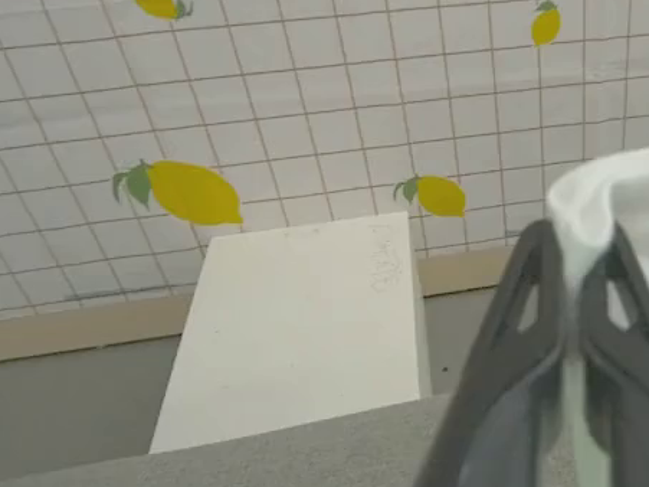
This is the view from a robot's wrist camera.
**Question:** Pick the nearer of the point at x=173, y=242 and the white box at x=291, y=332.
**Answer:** the white box at x=291, y=332

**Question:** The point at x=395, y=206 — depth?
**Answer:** 85.1 cm

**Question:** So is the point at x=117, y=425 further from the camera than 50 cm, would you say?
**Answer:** yes

